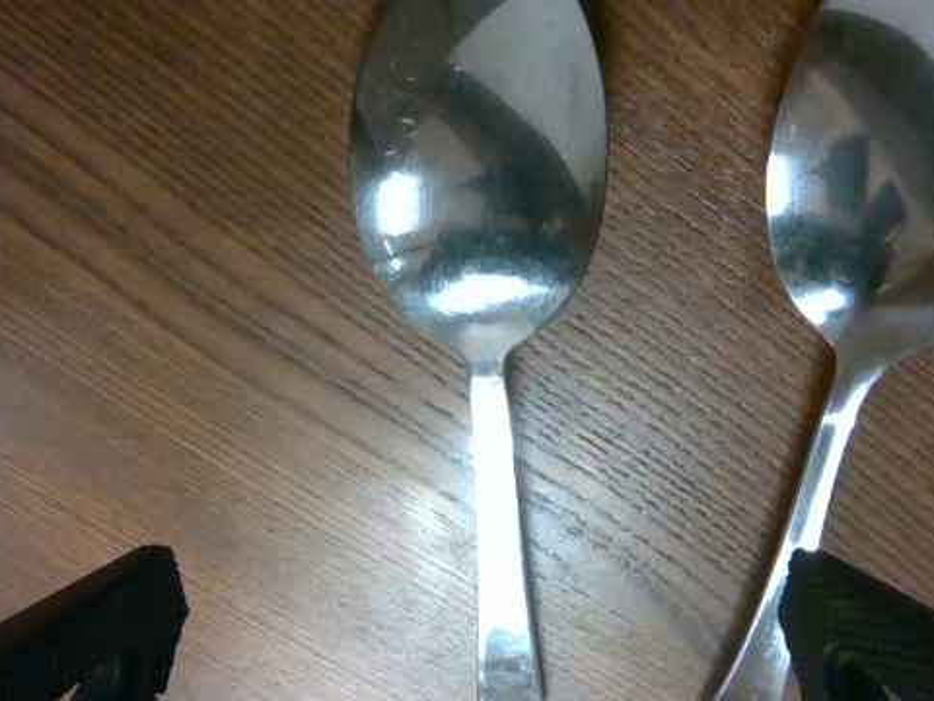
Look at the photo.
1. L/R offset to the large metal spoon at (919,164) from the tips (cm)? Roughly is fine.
right by 7
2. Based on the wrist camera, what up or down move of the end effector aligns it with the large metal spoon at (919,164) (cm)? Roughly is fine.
up by 6
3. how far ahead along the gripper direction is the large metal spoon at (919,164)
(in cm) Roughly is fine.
3
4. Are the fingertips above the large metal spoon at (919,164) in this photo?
no
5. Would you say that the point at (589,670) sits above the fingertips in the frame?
no
